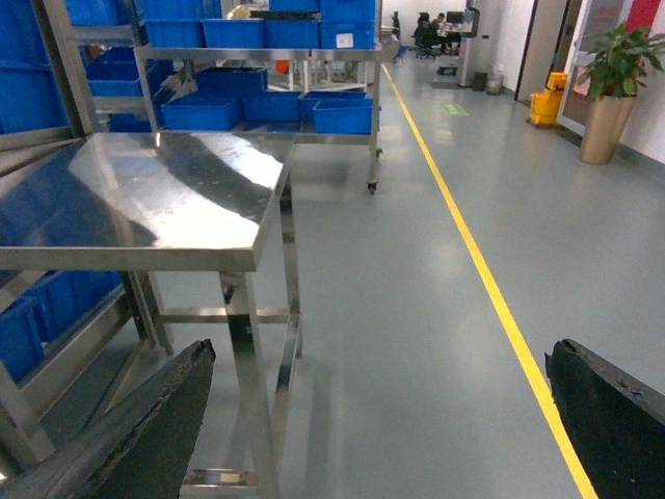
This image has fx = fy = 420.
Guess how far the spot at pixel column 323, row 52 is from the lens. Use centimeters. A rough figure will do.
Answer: Roughly 246 cm.
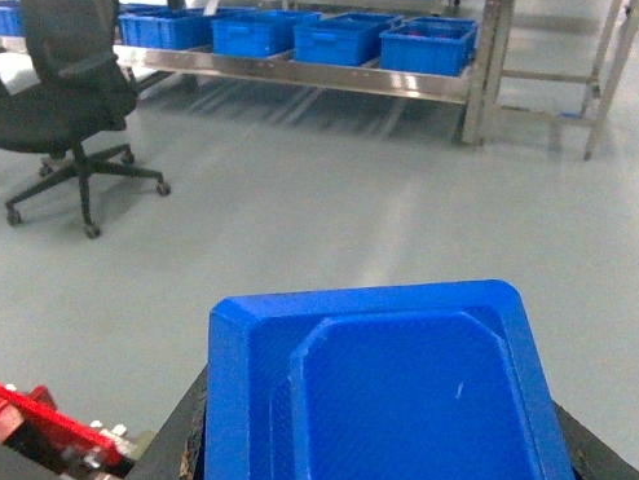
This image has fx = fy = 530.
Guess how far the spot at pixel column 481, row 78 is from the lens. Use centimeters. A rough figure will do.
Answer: Roughly 237 cm.
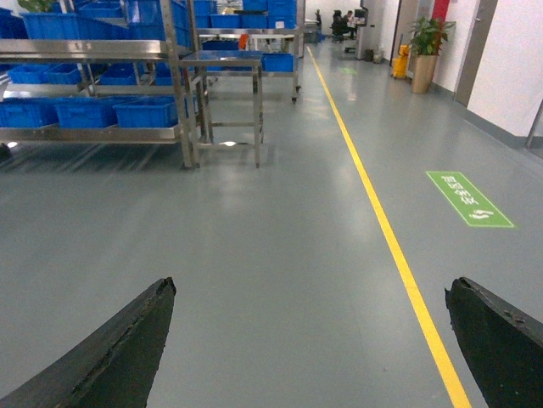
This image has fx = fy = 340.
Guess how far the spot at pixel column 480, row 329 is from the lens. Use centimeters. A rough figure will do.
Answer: Roughly 8 cm.
